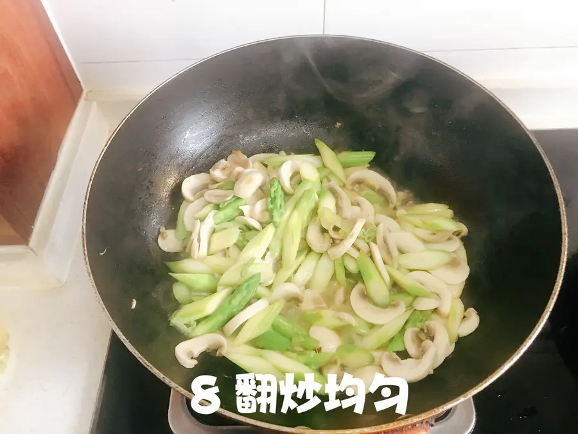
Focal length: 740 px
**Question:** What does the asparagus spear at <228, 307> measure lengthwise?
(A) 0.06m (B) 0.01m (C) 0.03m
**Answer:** A

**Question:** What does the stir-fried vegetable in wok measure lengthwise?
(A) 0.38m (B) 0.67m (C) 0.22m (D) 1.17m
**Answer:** C

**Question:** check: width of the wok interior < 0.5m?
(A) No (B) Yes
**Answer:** B

